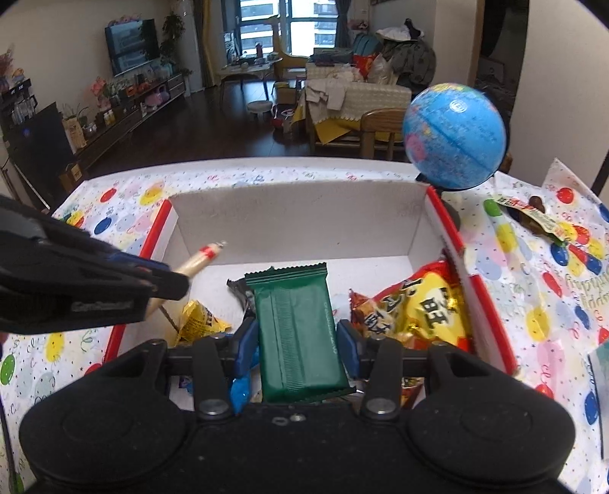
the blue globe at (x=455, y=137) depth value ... 24.9 centimetres
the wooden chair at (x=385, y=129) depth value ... 71.2 centimetres
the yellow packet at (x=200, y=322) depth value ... 25.5 centimetres
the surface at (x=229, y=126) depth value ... 258.0 centimetres
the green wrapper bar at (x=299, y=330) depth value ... 14.7 centimetres
